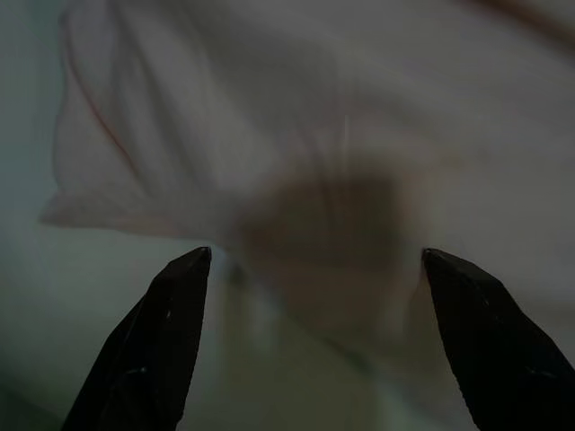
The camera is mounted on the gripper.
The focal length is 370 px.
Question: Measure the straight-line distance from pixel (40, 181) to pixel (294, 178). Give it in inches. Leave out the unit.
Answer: 5.2

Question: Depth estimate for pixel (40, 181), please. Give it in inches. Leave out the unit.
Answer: 7.0

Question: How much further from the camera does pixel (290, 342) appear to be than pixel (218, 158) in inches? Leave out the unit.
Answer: 1.3

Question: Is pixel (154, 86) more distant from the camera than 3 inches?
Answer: Yes

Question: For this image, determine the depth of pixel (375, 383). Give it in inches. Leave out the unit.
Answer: 6.9

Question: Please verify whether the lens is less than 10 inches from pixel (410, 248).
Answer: Yes

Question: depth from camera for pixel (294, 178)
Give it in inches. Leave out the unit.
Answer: 5.4

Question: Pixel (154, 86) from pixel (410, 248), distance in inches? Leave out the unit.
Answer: 4.7

